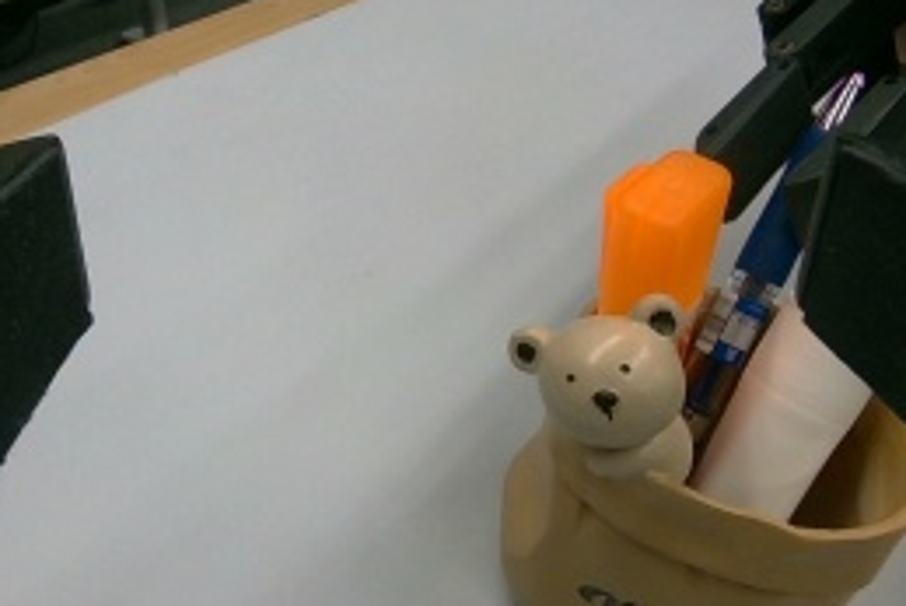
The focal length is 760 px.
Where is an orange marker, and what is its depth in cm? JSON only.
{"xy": [669, 194], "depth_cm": 16.6}
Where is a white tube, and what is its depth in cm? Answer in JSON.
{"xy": [802, 397], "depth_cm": 16.4}
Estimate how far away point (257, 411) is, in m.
0.259
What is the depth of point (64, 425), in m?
0.255
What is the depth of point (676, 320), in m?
0.147
